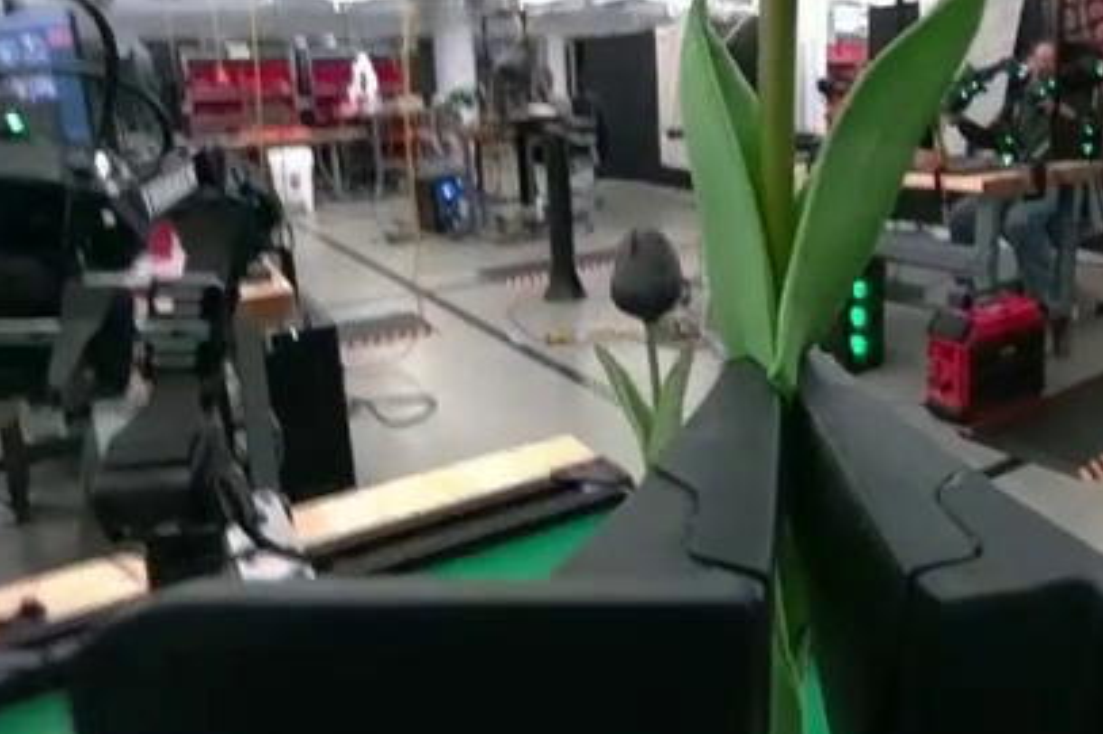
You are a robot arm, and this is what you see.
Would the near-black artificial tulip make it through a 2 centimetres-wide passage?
no
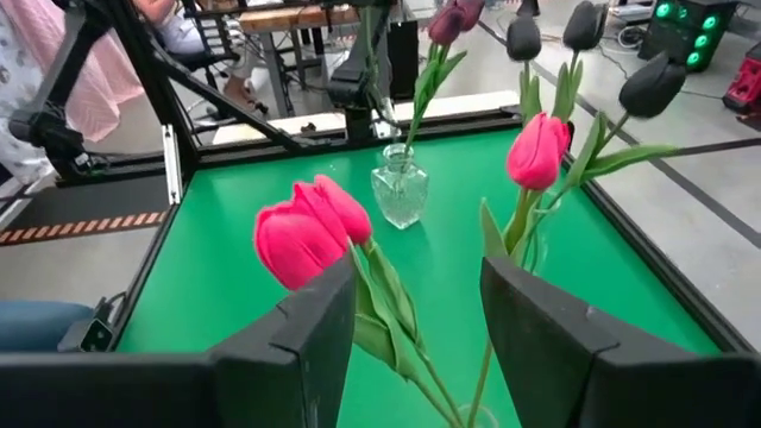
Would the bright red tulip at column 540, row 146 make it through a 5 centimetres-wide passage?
yes
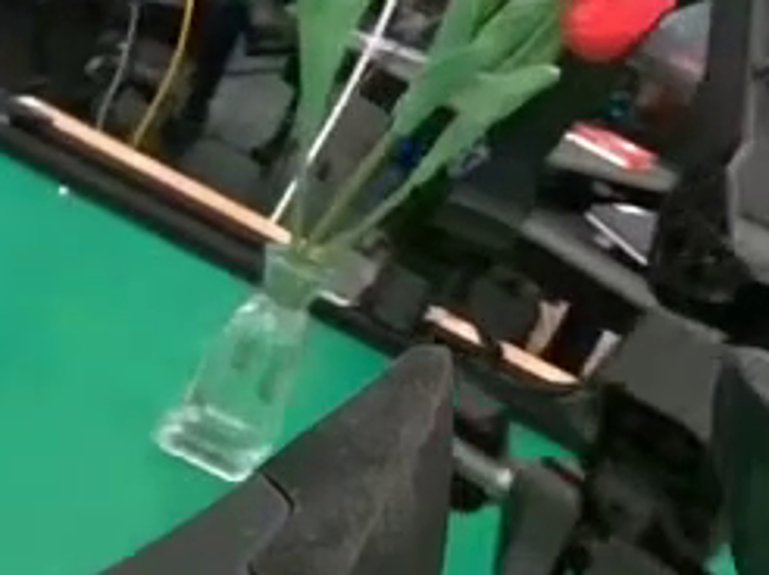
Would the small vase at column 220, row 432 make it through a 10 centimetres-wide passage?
yes
